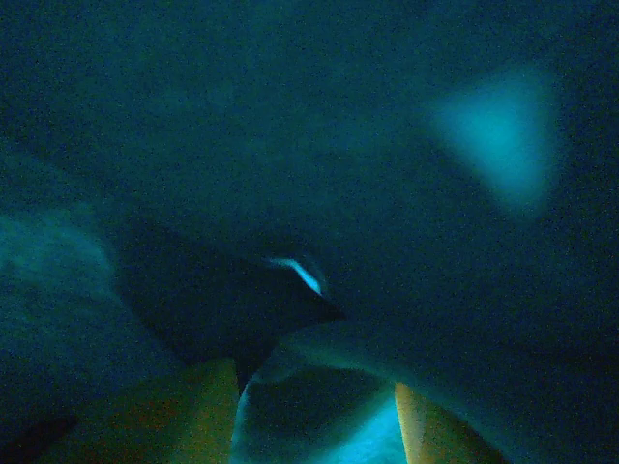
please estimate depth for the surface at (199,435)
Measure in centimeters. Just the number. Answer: 6.7
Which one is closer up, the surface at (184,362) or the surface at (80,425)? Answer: surface at (80,425)
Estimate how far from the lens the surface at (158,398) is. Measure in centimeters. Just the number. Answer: 7.2
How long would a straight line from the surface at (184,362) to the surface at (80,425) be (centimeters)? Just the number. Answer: 5.3
